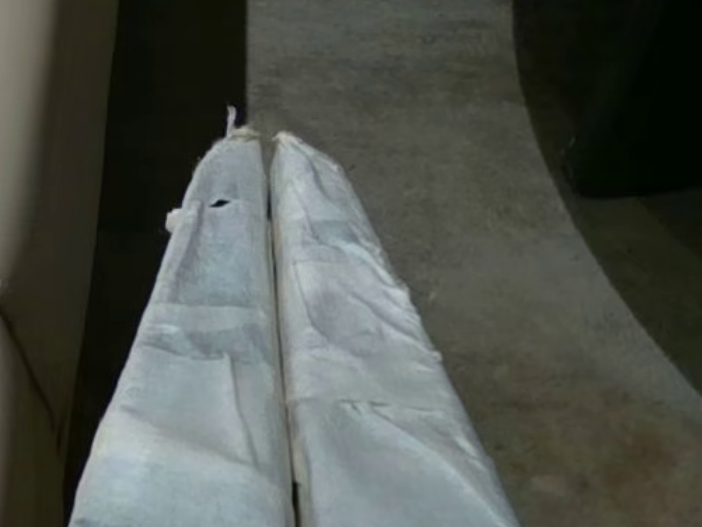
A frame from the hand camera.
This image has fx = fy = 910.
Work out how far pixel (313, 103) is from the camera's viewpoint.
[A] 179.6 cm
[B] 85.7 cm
B
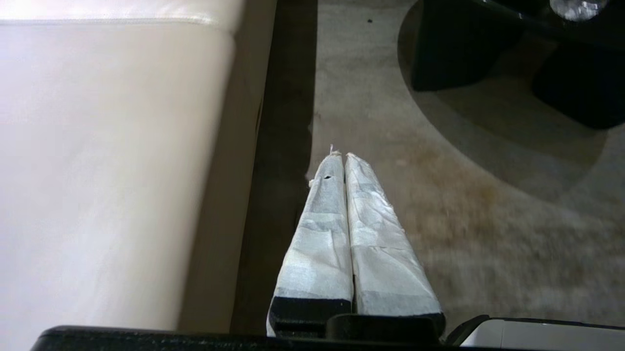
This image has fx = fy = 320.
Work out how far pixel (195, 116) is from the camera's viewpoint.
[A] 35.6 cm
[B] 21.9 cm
A
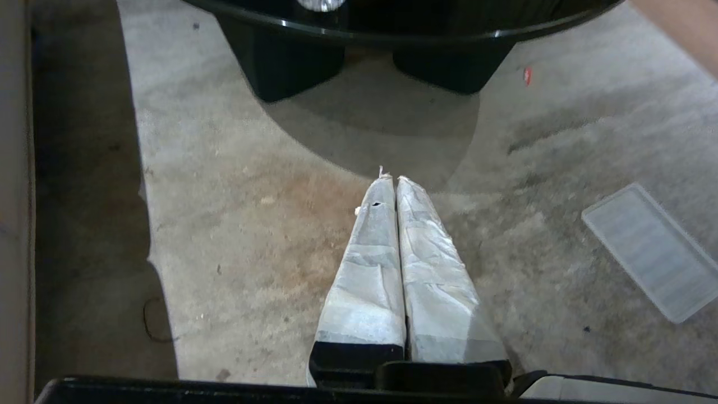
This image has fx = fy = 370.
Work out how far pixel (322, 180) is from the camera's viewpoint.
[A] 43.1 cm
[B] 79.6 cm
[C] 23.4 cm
B
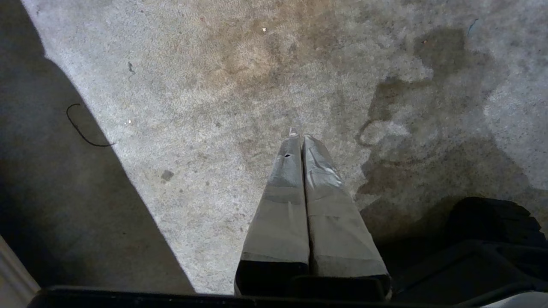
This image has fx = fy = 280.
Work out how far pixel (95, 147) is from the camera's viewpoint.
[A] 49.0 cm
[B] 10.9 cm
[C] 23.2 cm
A
